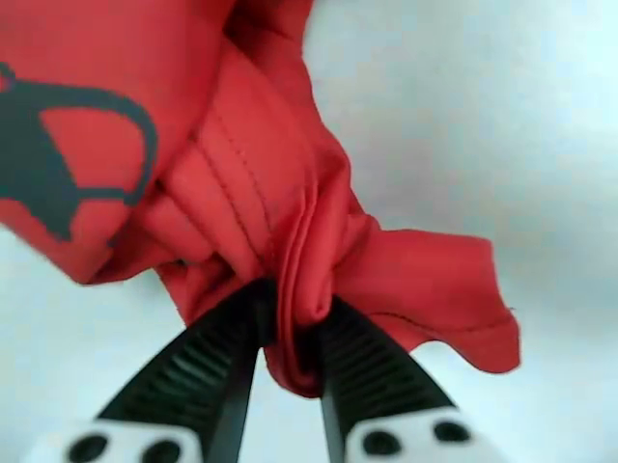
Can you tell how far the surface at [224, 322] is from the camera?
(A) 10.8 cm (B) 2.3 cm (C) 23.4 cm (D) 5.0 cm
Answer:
A
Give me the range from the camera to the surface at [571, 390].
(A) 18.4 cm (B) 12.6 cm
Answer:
A
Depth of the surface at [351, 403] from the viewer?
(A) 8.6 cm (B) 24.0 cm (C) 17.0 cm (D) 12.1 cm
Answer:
A
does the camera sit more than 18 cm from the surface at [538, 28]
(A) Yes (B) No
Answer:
B
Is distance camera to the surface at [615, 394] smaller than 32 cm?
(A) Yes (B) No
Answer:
A
